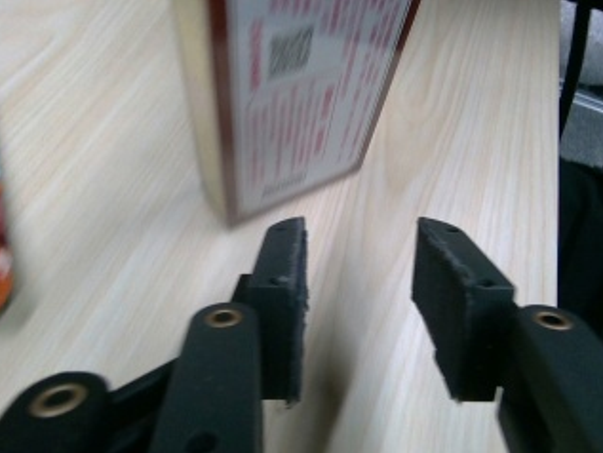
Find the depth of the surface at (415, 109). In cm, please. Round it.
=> Maybe 19 cm.
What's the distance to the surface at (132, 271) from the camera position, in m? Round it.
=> About 0.14 m from the camera.
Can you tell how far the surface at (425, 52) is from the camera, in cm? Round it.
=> 21 cm.
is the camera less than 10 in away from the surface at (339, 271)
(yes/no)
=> yes
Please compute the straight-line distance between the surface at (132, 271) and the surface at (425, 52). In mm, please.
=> ~175 mm
